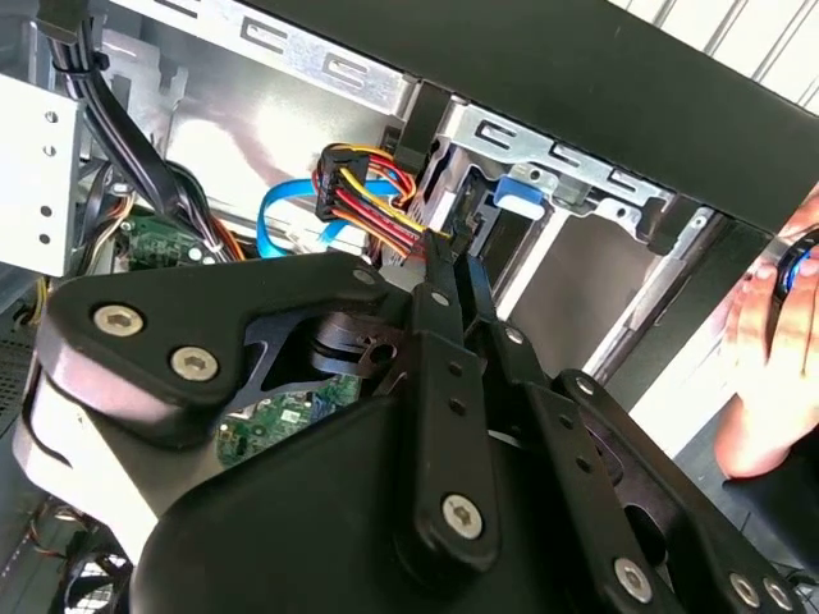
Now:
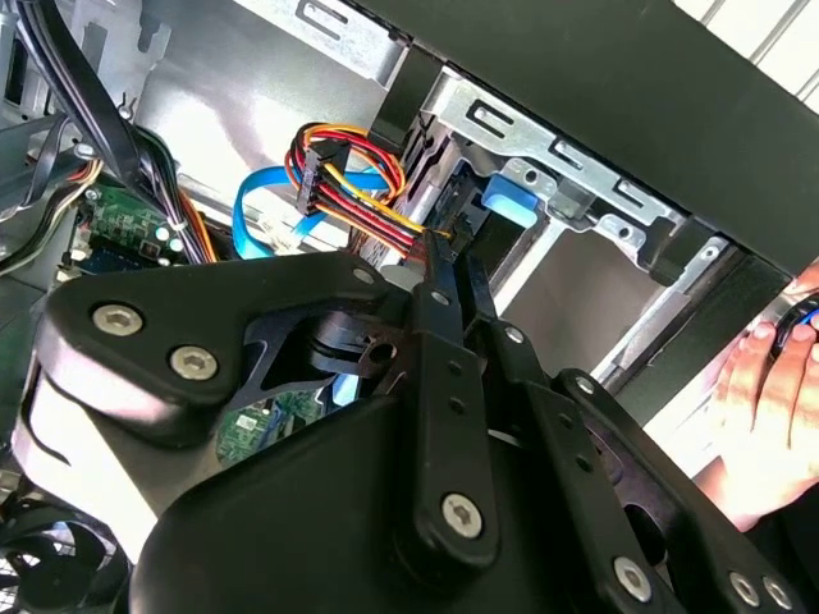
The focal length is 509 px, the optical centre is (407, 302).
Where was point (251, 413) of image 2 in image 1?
[293, 407]
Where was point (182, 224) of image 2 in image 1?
[219, 246]
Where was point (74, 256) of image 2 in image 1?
hidden
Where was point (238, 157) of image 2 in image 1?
[255, 174]
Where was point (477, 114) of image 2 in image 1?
[484, 132]
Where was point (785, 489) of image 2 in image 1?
[800, 418]
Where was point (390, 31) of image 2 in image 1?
[403, 73]
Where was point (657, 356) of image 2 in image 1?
[662, 316]
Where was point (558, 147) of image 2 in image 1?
[556, 150]
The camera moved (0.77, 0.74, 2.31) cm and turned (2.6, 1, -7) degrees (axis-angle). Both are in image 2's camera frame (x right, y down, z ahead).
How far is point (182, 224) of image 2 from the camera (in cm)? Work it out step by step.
Match in image 1: (219, 246)
Lens distortion: small
With the camera's turn undone = (219, 246) rotated by (-2.6, -1, 7) degrees = (217, 246)
Parallax in x = 217 - 182 = 35 px
Pixels from centre = 217 - 407 = -190 px
Depth = (focal length × move right - pixels from centre × move ahead) / parallax = (509 × 0.77 - (-190) × 2.31) / 35 = (391.93 - (-438.9)) / 35 = 830.83 / 35 = 23.7 cm
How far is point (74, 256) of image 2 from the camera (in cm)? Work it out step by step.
Match in image 1: hidden, so can't triangulate
Depth ≈ 28.4 cm
